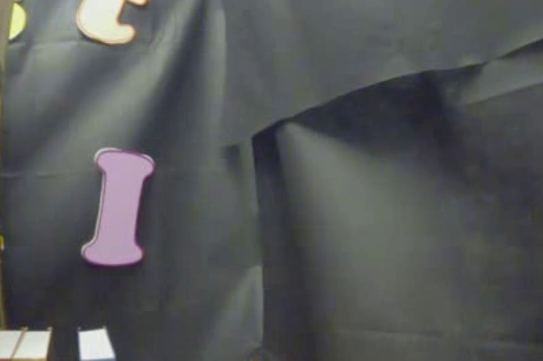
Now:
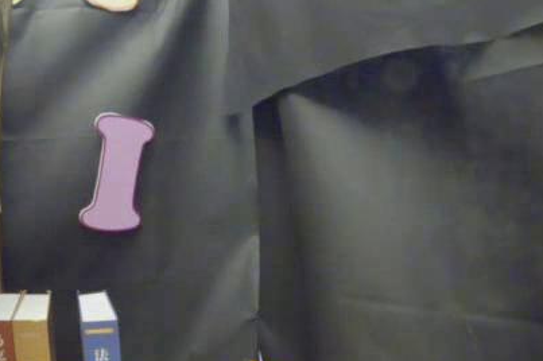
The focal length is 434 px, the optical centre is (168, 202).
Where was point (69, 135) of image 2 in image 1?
[70, 171]
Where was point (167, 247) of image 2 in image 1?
[170, 280]
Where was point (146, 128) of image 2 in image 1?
[146, 162]
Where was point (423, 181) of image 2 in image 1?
[422, 208]
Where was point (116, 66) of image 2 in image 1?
[115, 100]
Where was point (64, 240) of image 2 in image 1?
[66, 276]
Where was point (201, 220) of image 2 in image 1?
[204, 251]
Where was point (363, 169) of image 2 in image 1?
[361, 197]
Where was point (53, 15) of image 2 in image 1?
[51, 49]
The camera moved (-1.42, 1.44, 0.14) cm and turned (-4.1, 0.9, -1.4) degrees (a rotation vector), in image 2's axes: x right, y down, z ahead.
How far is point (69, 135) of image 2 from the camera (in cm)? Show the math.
Same point in image 1: (70, 171)
Lens distortion: too large to triangulate
Depth by eye ≈ 110.8 cm
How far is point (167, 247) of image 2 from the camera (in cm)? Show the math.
Same point in image 1: (170, 280)
Lens distortion: too large to triangulate
Depth by eye ≈ 120.8 cm
